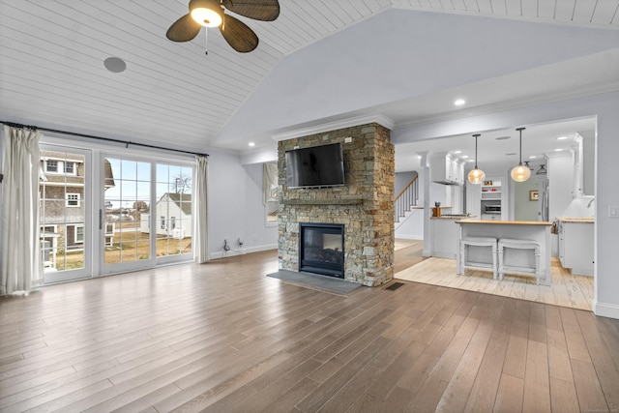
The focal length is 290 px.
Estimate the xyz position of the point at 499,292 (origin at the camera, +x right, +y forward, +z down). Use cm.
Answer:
(270, 417, 122)

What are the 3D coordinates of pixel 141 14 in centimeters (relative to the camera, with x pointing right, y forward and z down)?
(-203, 355, -233)

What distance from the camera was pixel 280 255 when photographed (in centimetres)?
571

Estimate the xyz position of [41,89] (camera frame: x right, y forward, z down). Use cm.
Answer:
(-368, 402, -161)

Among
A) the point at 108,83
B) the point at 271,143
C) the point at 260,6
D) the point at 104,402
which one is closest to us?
the point at 104,402

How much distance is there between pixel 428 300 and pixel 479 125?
8.18 ft

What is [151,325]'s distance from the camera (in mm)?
3105

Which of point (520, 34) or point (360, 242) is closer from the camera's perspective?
point (520, 34)

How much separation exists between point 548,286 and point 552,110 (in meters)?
2.61

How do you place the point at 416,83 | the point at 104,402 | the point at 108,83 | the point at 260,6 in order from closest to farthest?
the point at 104,402 < the point at 260,6 < the point at 416,83 < the point at 108,83

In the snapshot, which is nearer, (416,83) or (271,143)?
(416,83)

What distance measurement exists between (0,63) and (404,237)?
34.6 feet

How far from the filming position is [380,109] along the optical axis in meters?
4.09

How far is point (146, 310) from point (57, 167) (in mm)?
3158

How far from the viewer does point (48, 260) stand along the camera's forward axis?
471cm

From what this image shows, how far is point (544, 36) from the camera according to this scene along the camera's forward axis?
9.35 ft

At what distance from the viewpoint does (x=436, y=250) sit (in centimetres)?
701

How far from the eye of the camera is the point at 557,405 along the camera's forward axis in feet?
6.01

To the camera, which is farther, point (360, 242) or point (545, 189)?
point (545, 189)

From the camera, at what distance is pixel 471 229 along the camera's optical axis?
5363 millimetres

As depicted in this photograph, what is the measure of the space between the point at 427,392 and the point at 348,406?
1.88 feet

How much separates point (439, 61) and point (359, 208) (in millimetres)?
2229

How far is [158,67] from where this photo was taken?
4.27 metres
